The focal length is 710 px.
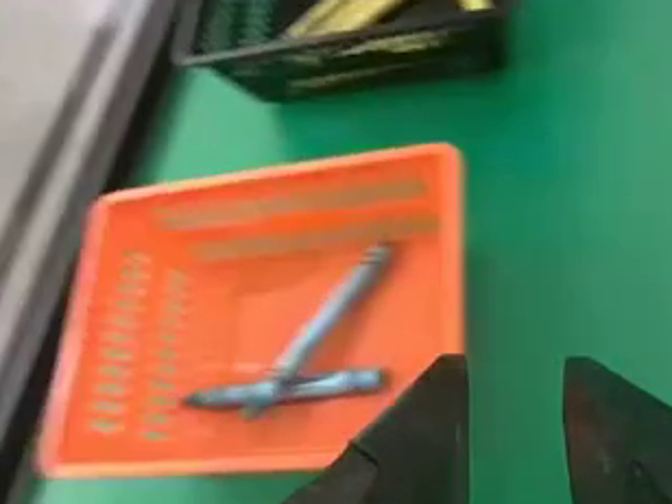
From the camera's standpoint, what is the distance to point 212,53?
0.346 metres

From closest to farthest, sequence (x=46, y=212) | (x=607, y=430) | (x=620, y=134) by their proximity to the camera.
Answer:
(x=607, y=430) → (x=620, y=134) → (x=46, y=212)

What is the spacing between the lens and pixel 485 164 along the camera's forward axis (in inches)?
12.22

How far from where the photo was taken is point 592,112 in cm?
29.9

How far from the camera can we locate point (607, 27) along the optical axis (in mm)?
314

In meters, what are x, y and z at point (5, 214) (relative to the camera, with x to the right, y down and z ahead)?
(-0.728, -0.082, 1.722)

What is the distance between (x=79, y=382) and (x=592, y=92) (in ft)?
0.794

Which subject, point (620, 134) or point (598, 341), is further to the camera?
point (620, 134)

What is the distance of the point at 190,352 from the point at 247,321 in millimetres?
28

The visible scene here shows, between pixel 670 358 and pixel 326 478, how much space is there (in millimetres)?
217

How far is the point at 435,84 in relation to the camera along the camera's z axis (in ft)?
1.113

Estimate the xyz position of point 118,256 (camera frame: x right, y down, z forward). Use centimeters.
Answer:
(-8.7, 0.2, 30.8)

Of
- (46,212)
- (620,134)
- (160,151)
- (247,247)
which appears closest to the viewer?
(620,134)

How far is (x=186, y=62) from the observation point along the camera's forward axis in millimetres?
327

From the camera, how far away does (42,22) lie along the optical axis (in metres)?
1.965

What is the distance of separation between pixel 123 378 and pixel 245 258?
0.240 feet

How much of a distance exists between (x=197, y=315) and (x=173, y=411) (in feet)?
0.143

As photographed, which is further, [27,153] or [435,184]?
[27,153]

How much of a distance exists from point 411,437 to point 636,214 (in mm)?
231

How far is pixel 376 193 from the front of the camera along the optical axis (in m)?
0.281

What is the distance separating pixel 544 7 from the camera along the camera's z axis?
0.333m

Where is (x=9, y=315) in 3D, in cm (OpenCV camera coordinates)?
(-66.4, 13.3, 158.8)
